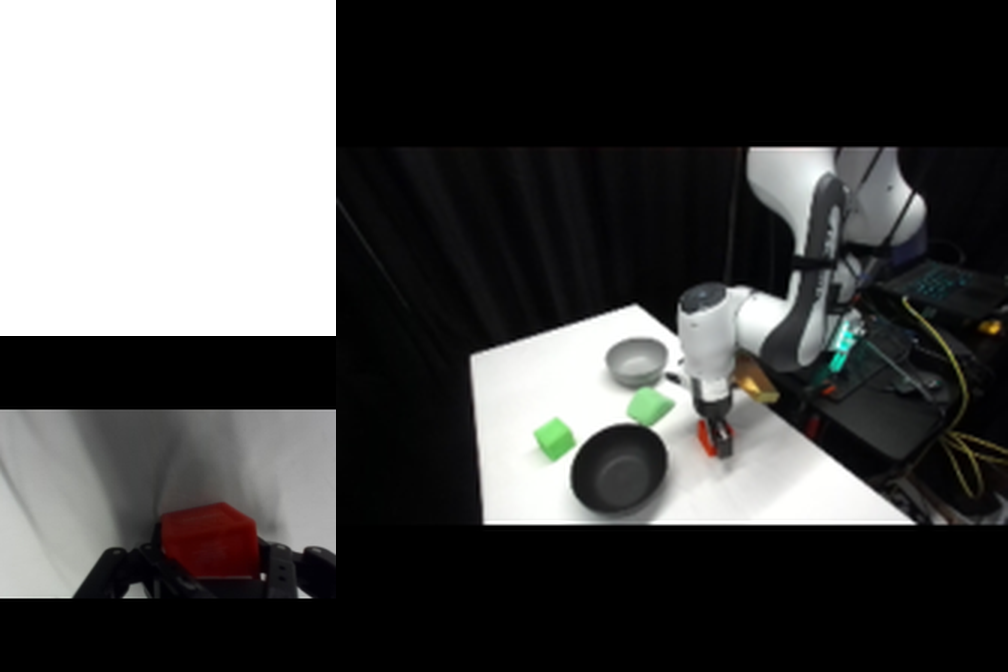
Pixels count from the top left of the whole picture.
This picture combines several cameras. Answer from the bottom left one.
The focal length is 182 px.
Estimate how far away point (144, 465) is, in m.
0.14
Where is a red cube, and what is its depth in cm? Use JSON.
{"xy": [210, 537], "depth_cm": 10.4}
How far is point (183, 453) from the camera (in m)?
0.14
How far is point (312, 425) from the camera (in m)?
0.14
